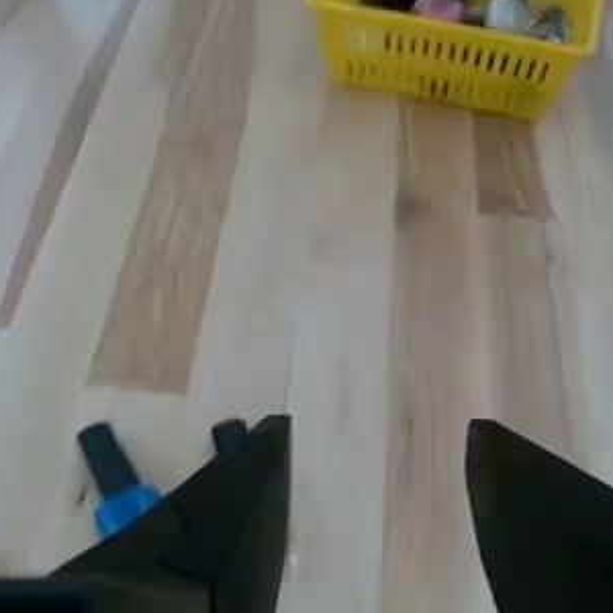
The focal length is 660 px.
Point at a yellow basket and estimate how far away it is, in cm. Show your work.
Location: (473, 66)
Endpoints: (321, 40), (597, 40)
Size in pixels = 597 - 321 = 276 px
True size ≈ 14.6 cm
Distance from the camera = focal length × true size / size in pixels = 660 × 14.6 / 276 = 34.9 cm
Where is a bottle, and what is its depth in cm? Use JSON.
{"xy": [509, 11], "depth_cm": 38.5}
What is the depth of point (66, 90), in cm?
40.4
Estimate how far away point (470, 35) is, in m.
0.34
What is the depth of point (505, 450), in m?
0.09
